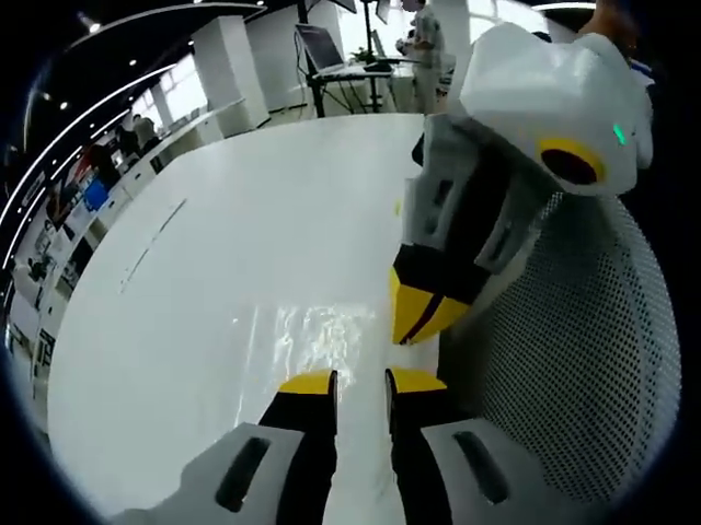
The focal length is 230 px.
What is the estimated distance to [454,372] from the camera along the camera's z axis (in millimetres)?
190

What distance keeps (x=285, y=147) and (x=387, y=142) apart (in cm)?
26.8

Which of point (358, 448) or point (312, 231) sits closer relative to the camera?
point (358, 448)

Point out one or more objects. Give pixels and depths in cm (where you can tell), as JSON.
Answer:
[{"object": "clear resealable bag", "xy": [301, 334]}, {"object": "white table", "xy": [208, 219], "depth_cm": 37.9}, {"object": "wall", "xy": [280, 55]}, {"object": "laptop", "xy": [322, 48]}, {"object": "person", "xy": [426, 44]}]

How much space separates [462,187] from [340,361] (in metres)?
0.174

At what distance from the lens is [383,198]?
0.336m

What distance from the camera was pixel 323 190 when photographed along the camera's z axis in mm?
371

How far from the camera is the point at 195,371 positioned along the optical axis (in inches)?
7.81

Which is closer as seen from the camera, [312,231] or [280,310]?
[280,310]

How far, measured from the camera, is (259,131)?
0.716 m

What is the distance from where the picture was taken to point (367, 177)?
37.9cm

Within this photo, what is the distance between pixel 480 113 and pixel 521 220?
0.073 meters

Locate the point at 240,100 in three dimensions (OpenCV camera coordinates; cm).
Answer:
(-208.0, -291.9, 299.6)

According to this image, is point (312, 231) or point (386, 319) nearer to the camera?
point (386, 319)

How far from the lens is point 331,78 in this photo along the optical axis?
61.4cm

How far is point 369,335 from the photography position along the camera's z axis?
211 millimetres

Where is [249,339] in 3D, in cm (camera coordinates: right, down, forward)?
(-11.5, 8.2, 22.0)

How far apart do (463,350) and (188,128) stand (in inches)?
138.35
